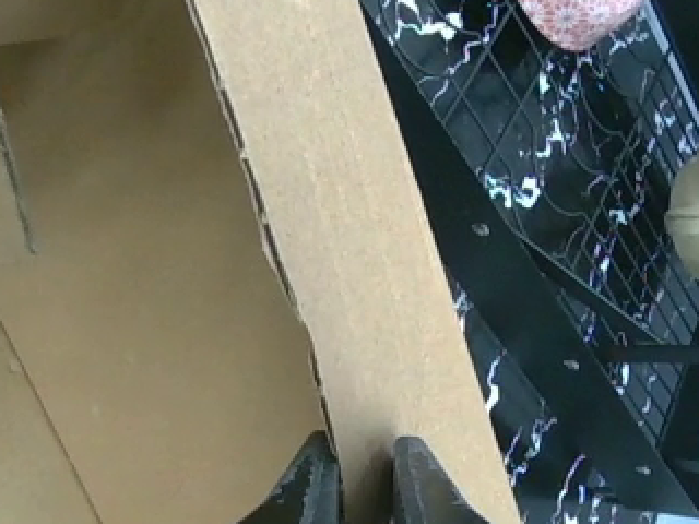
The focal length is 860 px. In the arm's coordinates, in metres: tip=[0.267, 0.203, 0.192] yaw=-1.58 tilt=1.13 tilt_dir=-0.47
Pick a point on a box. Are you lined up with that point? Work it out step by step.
Box: at (66, 33)
Where the gripper would land if lowered straight down: (363, 450)
Offset right in the picture ≈ -0.034 m
Offset up in the picture ≈ 0.081 m
Picture right, in the arm's axes = (cos(yaw), sin(yaw)) = (cos(-1.58), sin(-1.58)) = (-0.009, -1.000)
Picture up, in the arm's axes = (-sin(yaw), cos(yaw)) = (1.000, -0.009)
Move = offset right × picture right + offset up × picture up = -0.034 × (-0.009, -1.000) + 0.081 × (1.000, -0.009) = (0.081, 0.033) m
Target = tip + move = (0.267, 0.203) + (0.081, 0.033) = (0.348, 0.236) m
Distance to move = √(0.081² + 0.033²) = 0.087 m
Lined up (within 0.02 m)? 0.087 ≥ 0.02, so no
